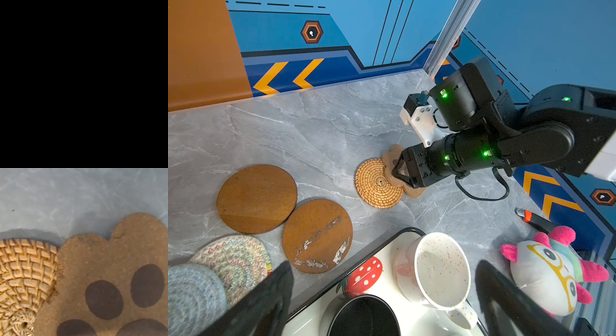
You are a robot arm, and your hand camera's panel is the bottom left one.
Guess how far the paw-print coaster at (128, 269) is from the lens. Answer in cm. 11 cm.
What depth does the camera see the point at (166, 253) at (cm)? 10 cm.
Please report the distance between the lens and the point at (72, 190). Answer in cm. 11 cm.
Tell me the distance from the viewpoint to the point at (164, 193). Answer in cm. 11 cm.
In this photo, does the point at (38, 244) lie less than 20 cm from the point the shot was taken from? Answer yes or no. Yes.
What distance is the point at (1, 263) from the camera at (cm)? 12 cm.
